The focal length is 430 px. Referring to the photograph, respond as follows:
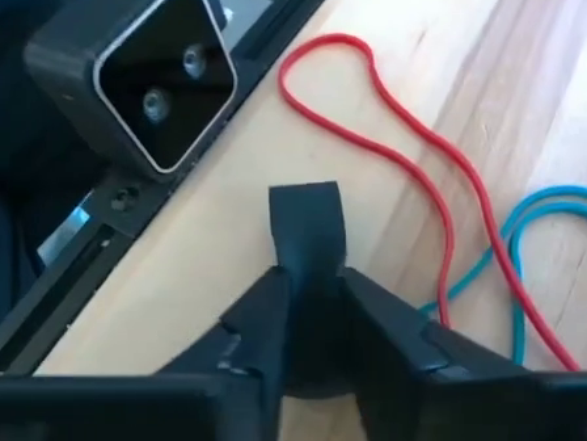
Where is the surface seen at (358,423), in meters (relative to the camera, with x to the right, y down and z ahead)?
(0.015, 0.048, 0.102)

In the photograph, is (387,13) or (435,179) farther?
(387,13)

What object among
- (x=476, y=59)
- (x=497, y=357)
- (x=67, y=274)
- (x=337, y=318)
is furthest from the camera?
(x=476, y=59)

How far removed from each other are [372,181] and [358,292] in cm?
5.0

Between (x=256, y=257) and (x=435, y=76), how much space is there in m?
0.089

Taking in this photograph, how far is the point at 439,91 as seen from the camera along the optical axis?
5.72 inches

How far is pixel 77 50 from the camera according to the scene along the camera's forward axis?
0.314 feet

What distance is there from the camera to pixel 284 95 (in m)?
0.151

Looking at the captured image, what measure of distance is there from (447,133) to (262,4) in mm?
97

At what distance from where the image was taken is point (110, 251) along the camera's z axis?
5.12 inches

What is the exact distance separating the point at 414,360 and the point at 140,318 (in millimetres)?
83

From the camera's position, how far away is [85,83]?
9.6 cm

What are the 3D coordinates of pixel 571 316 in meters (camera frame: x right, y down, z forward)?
(0.069, 0.024, 0.107)

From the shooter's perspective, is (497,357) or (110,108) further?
(110,108)

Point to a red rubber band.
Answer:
(427, 133)

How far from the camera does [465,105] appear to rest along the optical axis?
5.56 inches

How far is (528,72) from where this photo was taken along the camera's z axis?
0.145 m

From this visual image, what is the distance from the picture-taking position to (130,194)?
0.136 m
